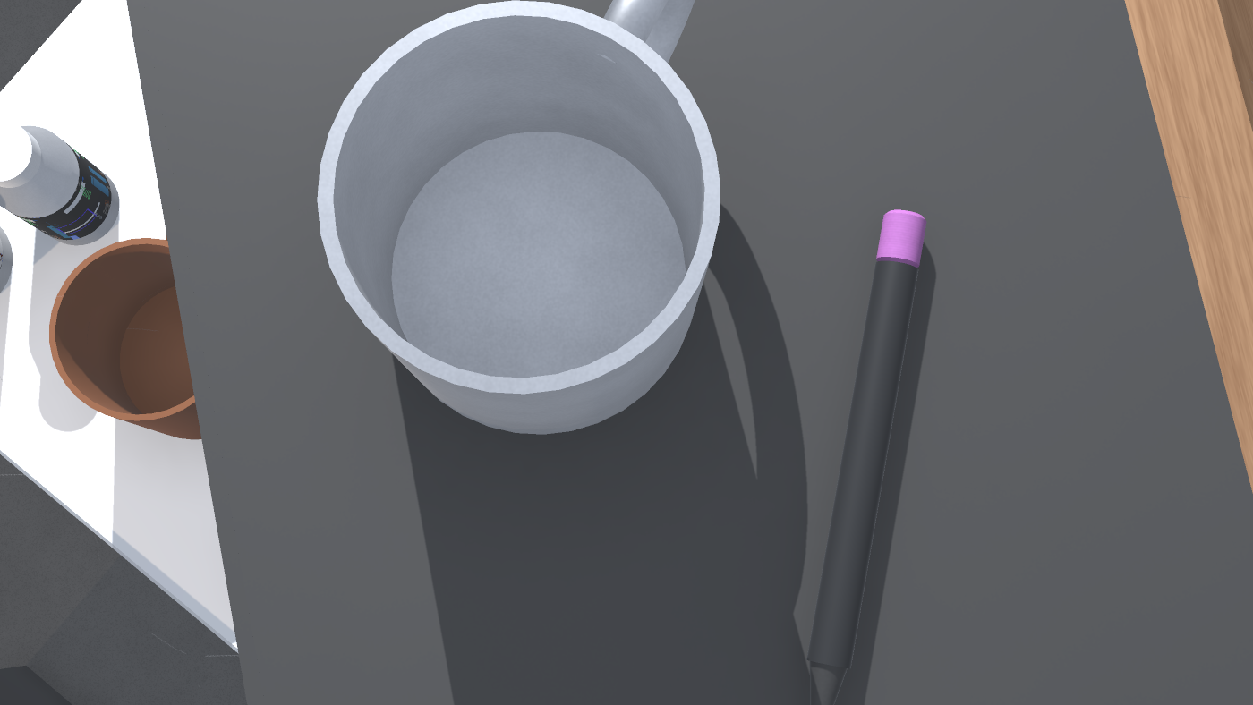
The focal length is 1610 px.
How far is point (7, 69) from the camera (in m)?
1.87
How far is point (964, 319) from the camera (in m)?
0.39
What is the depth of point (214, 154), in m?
0.39
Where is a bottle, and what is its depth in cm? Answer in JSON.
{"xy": [54, 186], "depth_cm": 80.1}
